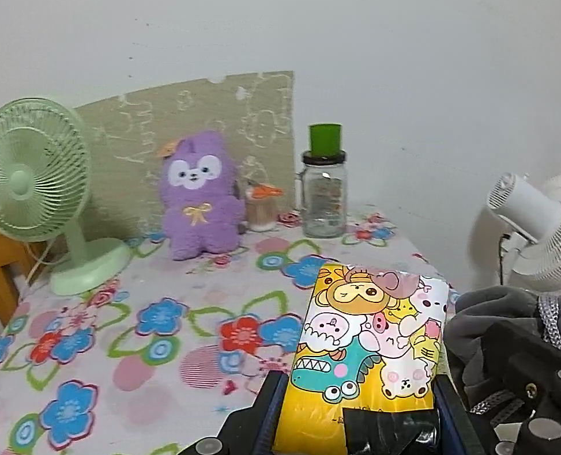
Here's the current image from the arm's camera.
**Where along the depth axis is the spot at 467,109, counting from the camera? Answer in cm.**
Around 68 cm

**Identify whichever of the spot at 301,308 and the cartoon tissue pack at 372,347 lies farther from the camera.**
The spot at 301,308

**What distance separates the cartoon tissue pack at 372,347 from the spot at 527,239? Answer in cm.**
Around 73 cm

